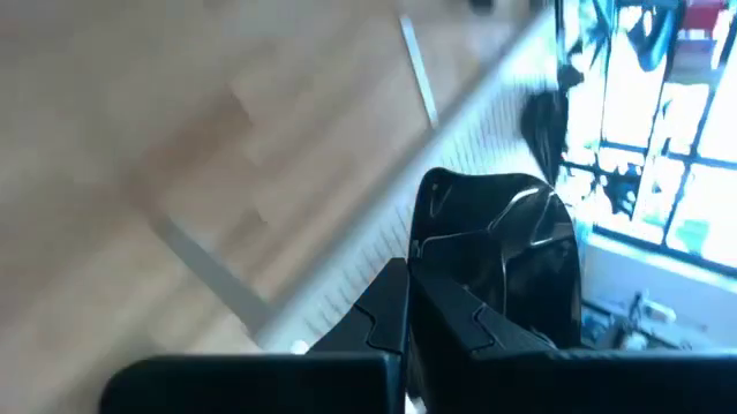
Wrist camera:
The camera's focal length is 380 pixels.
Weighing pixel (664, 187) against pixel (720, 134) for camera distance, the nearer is pixel (720, 134).
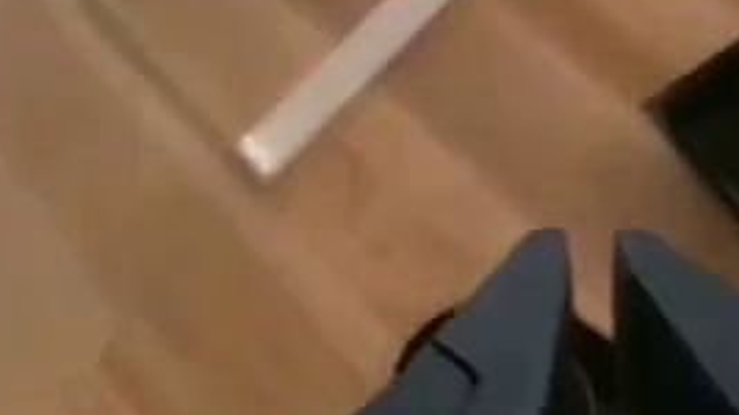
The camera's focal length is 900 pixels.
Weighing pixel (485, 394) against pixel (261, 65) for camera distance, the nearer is pixel (485, 394).
